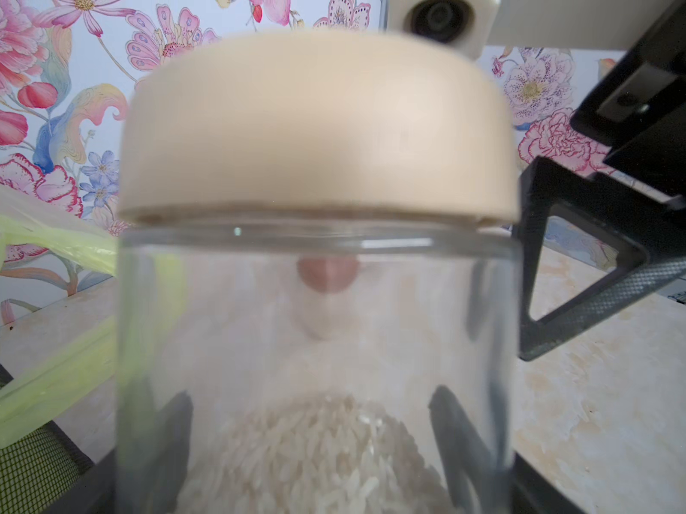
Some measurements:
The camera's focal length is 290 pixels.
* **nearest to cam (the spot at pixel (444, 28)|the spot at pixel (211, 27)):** The spot at pixel (444, 28).
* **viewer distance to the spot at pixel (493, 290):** 6.4 centimetres.
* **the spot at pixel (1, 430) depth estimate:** 10.9 centimetres.
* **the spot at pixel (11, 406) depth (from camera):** 11.3 centimetres.
